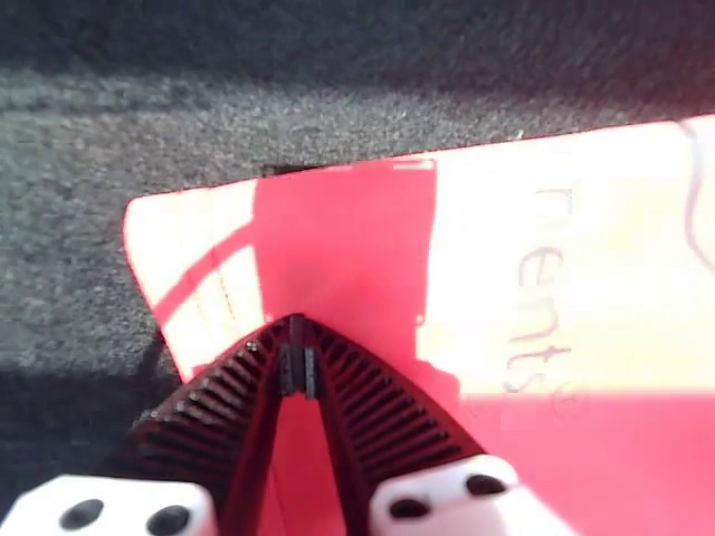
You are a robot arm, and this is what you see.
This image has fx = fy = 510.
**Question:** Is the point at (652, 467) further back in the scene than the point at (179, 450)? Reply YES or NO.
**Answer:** YES

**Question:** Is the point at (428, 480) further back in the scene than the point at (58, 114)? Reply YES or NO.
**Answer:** NO

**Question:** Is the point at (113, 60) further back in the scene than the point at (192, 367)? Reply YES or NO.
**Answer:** NO

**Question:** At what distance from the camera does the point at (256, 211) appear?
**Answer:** Roughly 11.0 cm

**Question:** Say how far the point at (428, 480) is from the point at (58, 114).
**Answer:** Roughly 9.6 cm

